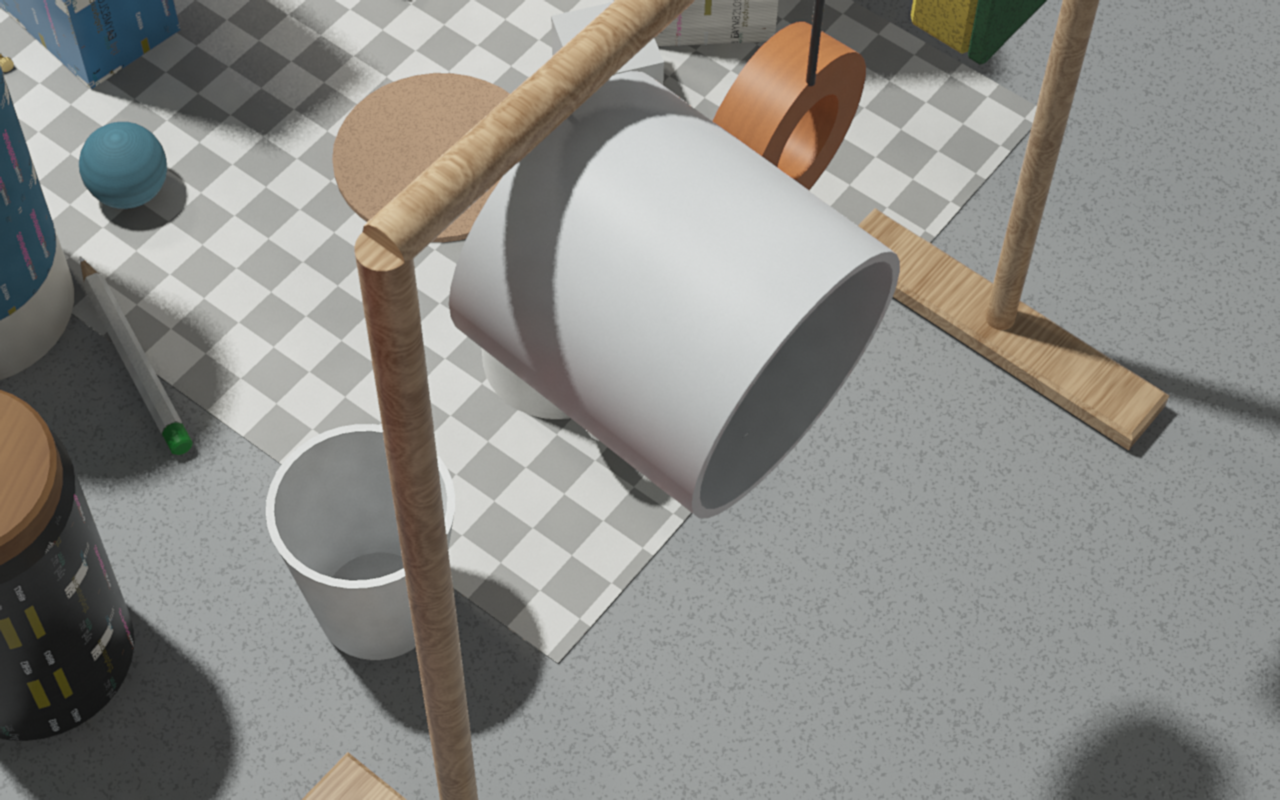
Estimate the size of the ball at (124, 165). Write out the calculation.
Actual size ≈ 3.9 cm
Opposite edges: (83, 145), (162, 184)
Apparent size = √((162 − 83)² + (184 − 145)²) = 88 px
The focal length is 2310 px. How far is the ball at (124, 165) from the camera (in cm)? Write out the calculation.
Distance = focal length × actual size ÷ apparent size = 2310 × 3.9 ÷ 88 = 102.4 cm
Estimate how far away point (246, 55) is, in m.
1.12
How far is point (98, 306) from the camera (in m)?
1.03
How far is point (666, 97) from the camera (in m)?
0.57
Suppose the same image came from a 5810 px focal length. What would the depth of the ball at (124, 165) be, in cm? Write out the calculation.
Distance = focal length × actual size ÷ apparent size = 5810 × 3.9 ÷ 88 = 257.5 cm
